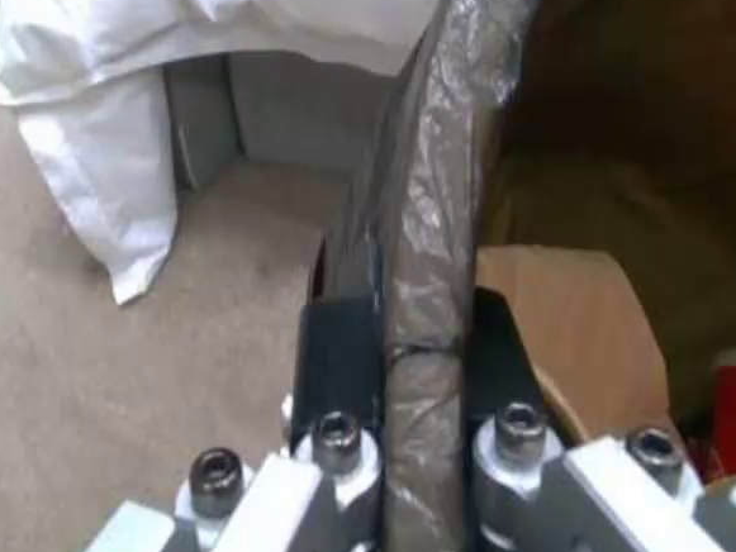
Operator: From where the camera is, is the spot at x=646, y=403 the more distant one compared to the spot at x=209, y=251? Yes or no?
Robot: No
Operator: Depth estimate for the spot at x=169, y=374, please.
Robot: I'd estimate 69.7 cm.
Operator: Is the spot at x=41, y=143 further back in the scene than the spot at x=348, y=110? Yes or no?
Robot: No
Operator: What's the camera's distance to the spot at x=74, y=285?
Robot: Its depth is about 76.4 cm.
